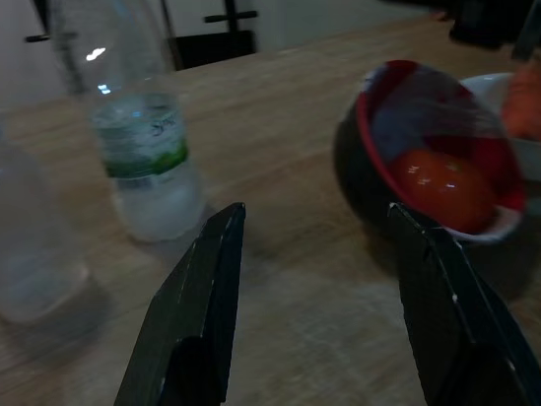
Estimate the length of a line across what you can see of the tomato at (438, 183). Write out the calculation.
Actual span ≈ 6.8 cm
Edges: (396, 159), (494, 216)
Span in the image = √((494 − 396)² + (216 − 159)²) = 113 px
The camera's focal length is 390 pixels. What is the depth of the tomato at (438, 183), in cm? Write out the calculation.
Depth = focal length × actual span / span in the image = 390 × 6.8 / 113 = 23.5 cm
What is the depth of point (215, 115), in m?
0.473
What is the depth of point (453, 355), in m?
0.067
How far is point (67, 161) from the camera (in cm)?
40.4
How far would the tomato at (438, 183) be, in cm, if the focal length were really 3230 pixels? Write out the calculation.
Depth = focal length × actual span / span in the image = 3230 × 6.8 / 113 = 194.4 cm
